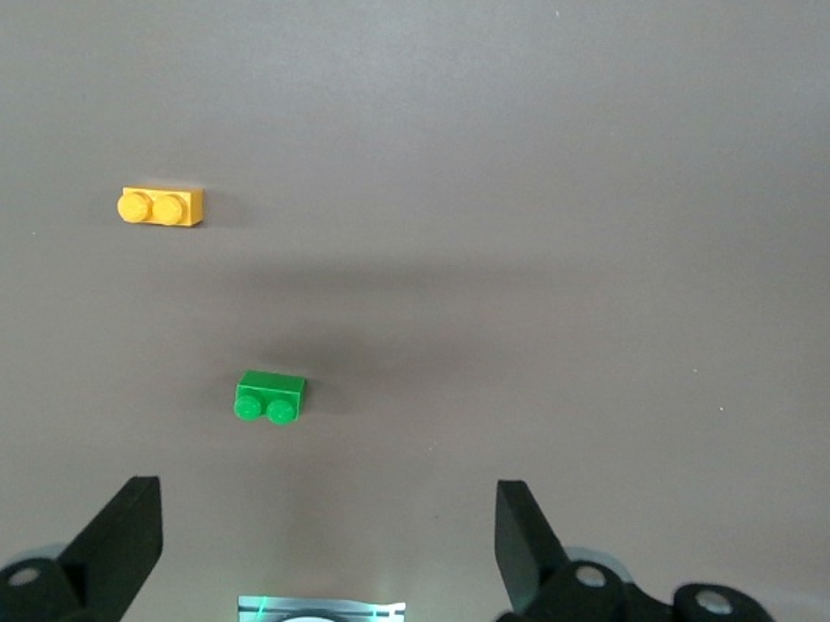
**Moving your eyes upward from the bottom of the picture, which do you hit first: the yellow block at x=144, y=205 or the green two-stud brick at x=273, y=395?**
The green two-stud brick

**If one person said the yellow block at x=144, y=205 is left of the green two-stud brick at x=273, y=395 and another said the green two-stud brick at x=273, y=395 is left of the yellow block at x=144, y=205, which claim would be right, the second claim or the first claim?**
The first claim

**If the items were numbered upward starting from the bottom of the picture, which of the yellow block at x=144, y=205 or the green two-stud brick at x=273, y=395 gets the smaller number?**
The green two-stud brick

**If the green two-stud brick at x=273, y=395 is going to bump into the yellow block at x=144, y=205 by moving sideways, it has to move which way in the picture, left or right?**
Left

